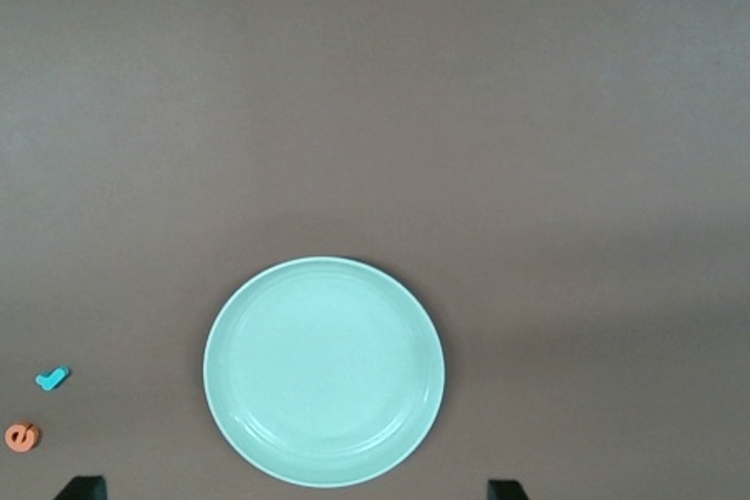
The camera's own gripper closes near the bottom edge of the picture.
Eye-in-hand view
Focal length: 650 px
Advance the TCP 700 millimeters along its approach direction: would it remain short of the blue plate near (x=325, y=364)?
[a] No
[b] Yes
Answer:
a
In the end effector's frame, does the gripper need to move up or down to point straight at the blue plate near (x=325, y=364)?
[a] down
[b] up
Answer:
a
